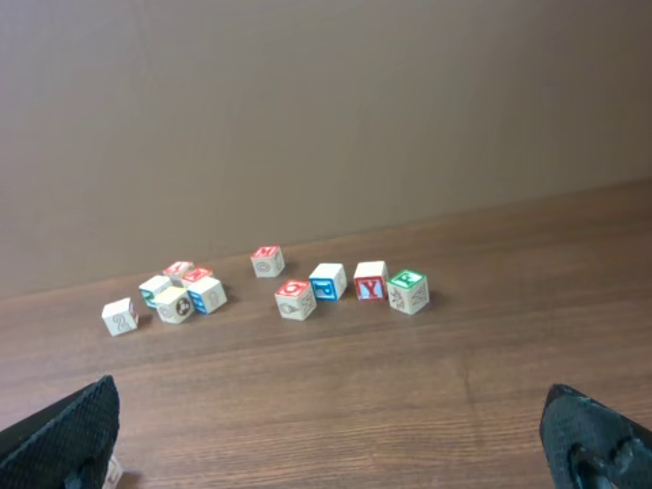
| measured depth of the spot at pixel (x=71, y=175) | 60.8 cm |
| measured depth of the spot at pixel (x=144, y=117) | 57.0 cm |
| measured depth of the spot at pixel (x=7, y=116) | 57.4 cm |
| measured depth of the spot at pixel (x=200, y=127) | 57.4 cm |
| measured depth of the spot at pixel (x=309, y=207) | 61.7 cm |
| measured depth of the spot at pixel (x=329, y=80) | 54.4 cm |
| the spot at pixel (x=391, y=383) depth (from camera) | 35.4 cm |
